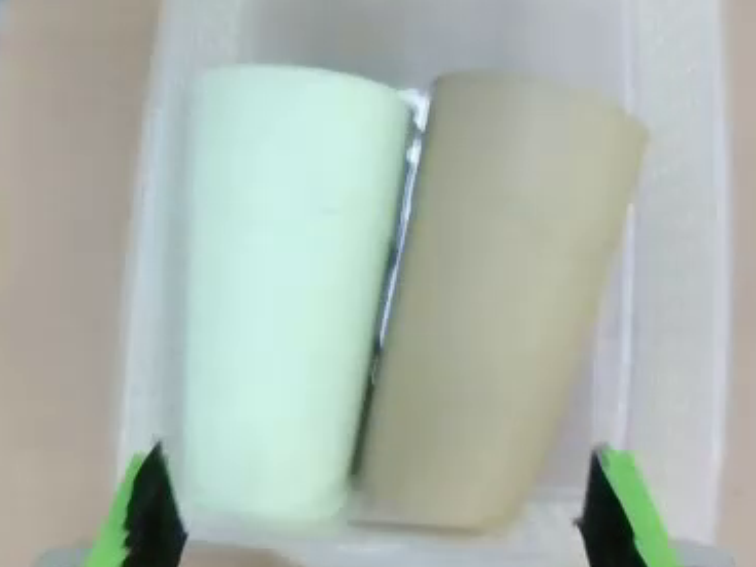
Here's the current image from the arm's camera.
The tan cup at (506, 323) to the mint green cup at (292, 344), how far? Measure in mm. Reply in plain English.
The 3D distance between the tan cup at (506, 323) and the mint green cup at (292, 344) comes to 70 millimeters.
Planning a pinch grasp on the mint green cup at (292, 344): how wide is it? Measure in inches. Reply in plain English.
The mint green cup at (292, 344) has a width of 2.8 inches.
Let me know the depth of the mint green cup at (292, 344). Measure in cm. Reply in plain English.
Measured from the camera, the mint green cup at (292, 344) is 24.4 centimeters away.
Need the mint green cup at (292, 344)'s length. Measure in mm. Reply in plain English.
The actual length of the mint green cup at (292, 344) is close to 156 millimeters.
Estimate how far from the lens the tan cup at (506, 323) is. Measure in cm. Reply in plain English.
The estimated depth of the tan cup at (506, 323) from the camera is 23.8 centimeters.
